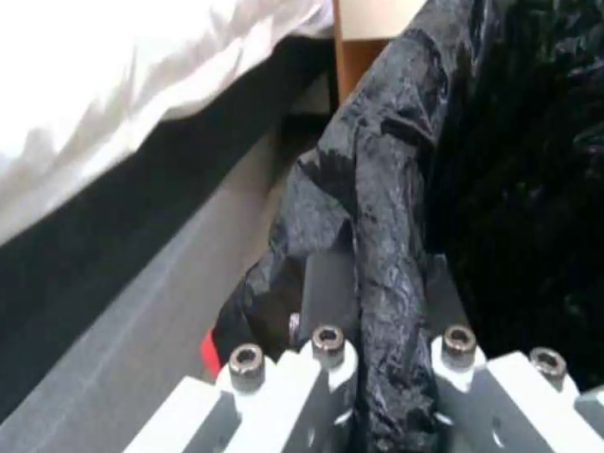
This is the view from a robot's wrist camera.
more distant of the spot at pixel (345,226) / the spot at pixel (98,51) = spot at pixel (98,51)
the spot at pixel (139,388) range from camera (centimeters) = 45.5
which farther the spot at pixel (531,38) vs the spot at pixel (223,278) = spot at pixel (223,278)
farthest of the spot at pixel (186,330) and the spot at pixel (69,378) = spot at pixel (186,330)
